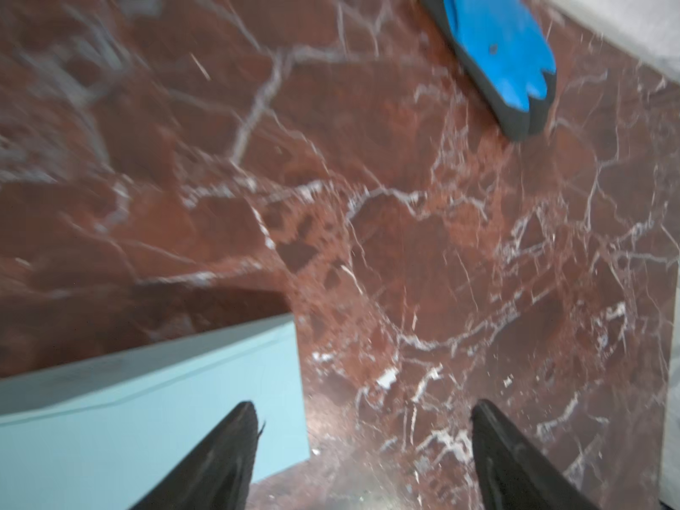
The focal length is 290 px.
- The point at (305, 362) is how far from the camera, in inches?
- About 8.8 inches.
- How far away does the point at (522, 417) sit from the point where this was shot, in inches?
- That's 12.5 inches.
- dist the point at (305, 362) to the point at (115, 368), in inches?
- Around 4.6 inches.
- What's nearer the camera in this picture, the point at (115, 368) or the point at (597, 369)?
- Looks like the point at (115, 368).
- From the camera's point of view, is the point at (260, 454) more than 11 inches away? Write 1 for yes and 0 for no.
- 0
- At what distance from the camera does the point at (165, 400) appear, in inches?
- About 7.6 inches.
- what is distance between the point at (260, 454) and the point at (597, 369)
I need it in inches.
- 17.4 inches or so.
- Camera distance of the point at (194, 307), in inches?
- I'd say 7.8 inches.
